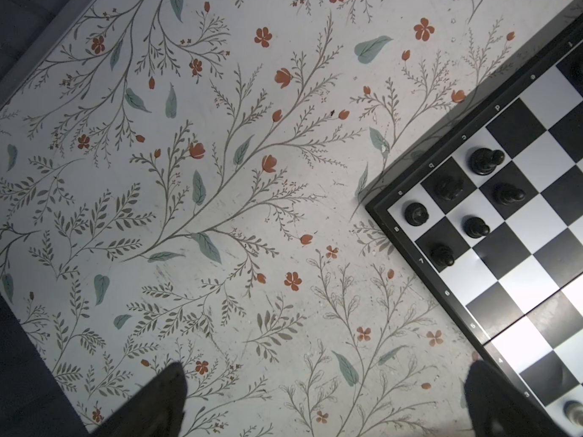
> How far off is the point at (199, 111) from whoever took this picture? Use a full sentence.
The camera's distance to the point at (199, 111) comes out to 286 millimetres.
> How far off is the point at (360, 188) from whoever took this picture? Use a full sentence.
The camera's distance to the point at (360, 188) comes out to 249 millimetres.
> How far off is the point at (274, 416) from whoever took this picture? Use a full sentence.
The camera's distance to the point at (274, 416) comes out to 283 millimetres.
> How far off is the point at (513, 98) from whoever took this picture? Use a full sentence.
The camera's distance to the point at (513, 98) comes out to 198 millimetres.
